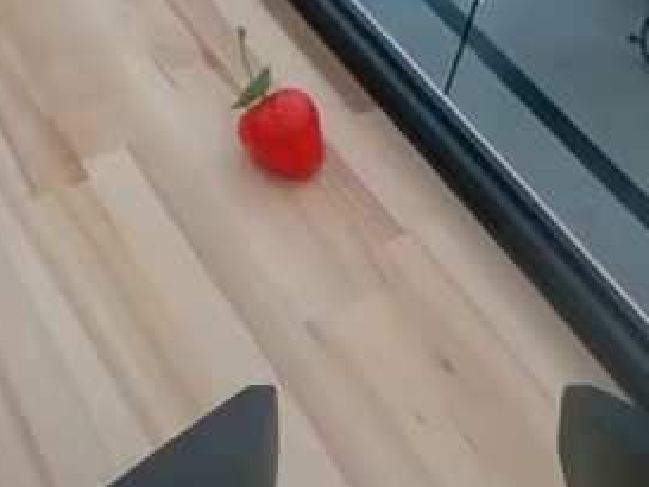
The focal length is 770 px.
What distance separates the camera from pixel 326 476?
29.3cm

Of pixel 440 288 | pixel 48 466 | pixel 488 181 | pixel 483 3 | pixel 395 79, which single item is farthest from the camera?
pixel 483 3

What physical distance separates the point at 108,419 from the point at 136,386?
0.02 metres

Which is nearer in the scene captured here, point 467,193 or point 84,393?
point 84,393

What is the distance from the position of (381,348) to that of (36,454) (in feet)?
0.47

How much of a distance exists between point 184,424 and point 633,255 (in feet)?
4.72

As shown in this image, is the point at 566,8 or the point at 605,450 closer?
the point at 605,450

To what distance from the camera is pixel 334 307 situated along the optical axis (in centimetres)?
33.9

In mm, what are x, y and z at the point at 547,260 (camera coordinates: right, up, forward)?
(106, -8, 359)

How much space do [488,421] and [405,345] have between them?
0.05 metres

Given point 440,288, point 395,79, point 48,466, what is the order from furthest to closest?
point 395,79 > point 440,288 > point 48,466

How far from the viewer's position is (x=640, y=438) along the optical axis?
8.4 centimetres

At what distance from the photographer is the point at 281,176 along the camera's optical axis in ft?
1.24

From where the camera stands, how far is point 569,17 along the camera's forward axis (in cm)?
202.4

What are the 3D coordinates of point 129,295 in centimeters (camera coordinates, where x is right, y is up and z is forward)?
(-8.1, -2.2, 32.7)

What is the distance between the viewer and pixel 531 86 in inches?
72.16

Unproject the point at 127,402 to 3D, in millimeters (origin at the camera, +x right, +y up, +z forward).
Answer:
(-76, -62, 298)

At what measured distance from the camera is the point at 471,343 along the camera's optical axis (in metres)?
0.34

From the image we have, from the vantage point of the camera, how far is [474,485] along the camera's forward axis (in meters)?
0.30

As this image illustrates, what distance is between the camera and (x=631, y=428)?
0.09 metres

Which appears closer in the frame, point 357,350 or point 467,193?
point 357,350

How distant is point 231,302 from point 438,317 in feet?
0.30

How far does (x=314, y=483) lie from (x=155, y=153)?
0.18m
